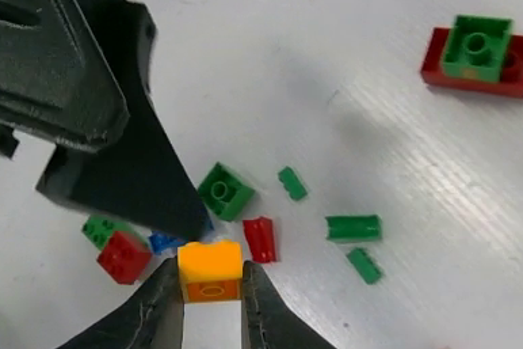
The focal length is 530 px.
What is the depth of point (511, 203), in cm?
32.0
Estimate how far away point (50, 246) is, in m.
0.500
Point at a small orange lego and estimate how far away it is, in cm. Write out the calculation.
Pixel: (210, 270)
Opposite edges: (178, 273), (242, 270)
Span in the image = sqrt((242 - 178)^2 + (273 - 270)^2) = 64 px
Physical span: about 1.6 cm
Distance = focal length * physical span / span in the image = 530 * 1.6 / 64 = 13.2 cm
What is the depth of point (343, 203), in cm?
37.0
